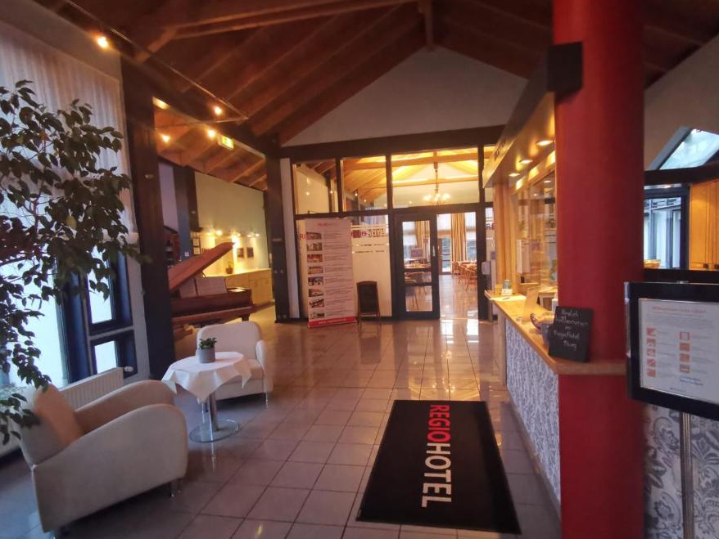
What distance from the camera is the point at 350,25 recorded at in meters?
6.74

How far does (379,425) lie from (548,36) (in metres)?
6.29

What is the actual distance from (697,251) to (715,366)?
6.62 metres

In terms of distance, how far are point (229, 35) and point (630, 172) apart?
234 inches

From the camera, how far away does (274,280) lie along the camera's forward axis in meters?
8.77

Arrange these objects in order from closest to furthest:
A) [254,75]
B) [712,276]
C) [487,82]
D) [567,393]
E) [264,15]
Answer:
[712,276] < [567,393] < [264,15] < [254,75] < [487,82]

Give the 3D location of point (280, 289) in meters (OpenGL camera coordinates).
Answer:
(-1.72, -0.46, -8.79)

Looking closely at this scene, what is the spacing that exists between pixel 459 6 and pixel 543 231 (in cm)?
475

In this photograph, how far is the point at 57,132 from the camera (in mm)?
2104

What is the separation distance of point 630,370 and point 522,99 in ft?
5.60

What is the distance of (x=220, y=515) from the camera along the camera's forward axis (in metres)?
2.42

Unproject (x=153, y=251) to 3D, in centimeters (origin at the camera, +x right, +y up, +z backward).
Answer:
(-247, 21, -489)

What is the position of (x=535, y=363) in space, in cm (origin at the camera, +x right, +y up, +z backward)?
(125, -67, -276)

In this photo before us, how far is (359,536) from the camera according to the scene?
217cm

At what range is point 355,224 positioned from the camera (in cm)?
863

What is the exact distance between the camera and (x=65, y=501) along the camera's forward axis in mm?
2308

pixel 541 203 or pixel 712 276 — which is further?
pixel 541 203

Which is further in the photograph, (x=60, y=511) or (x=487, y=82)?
(x=487, y=82)

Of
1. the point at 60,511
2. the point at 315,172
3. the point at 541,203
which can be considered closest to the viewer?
the point at 60,511

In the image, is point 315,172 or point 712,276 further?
point 315,172

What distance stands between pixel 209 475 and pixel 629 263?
9.74 feet

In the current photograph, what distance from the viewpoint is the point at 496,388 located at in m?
4.23

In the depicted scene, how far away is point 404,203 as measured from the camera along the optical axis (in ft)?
30.9
